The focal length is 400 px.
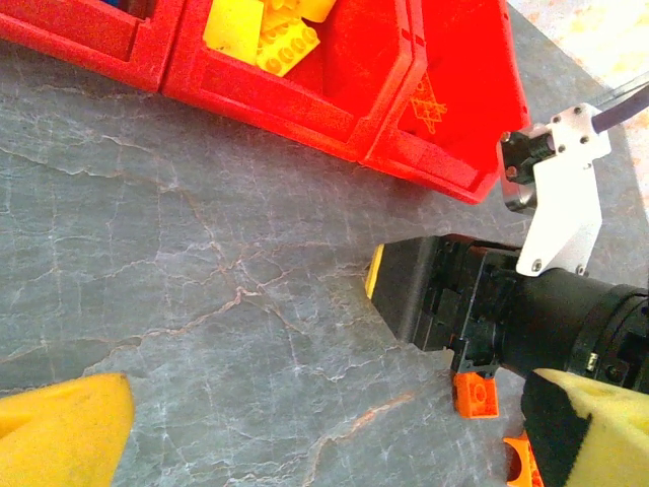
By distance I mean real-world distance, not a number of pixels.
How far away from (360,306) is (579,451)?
0.187 m

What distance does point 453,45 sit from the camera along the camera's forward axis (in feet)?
1.153

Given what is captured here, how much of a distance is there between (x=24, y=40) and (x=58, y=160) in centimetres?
4.9

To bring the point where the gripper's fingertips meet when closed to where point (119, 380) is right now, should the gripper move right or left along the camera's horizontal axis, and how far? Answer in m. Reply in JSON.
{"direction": "left", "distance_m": 0.047}

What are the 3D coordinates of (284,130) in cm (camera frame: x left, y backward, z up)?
(2.0, -22.3, 6.4)

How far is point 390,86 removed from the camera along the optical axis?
0.229 m

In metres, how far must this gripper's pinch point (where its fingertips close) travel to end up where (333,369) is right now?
0.147

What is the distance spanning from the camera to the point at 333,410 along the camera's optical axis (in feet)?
0.746

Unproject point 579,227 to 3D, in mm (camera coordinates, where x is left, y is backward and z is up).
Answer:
(-119, -181, 8)

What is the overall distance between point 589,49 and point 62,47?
0.773 meters

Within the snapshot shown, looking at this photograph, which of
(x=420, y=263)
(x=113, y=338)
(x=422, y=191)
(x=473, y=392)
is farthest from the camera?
(x=422, y=191)

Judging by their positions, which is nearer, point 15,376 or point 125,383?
point 125,383

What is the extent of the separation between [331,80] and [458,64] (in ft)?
0.443

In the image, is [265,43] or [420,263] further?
[265,43]

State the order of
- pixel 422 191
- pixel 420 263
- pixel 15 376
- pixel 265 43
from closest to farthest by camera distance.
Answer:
1. pixel 15 376
2. pixel 420 263
3. pixel 265 43
4. pixel 422 191

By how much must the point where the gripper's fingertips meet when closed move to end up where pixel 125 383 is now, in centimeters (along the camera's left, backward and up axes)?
(4.7, 0.0, 0.2)

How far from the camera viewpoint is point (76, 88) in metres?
0.195

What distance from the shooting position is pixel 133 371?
6.97 inches

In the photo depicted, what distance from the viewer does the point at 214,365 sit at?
0.198 m

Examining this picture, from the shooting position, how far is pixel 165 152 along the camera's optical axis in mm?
212

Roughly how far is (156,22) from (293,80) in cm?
11.6

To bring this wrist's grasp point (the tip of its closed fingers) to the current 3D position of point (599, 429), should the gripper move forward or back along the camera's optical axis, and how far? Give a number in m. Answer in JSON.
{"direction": "back", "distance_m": 0.026}

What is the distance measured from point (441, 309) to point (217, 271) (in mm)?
116

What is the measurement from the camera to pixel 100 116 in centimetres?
19.8

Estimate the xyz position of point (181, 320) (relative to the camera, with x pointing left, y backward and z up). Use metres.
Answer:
(0.068, -0.194, -0.037)

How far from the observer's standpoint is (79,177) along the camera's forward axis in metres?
0.186

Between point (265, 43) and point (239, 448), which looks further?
point (265, 43)
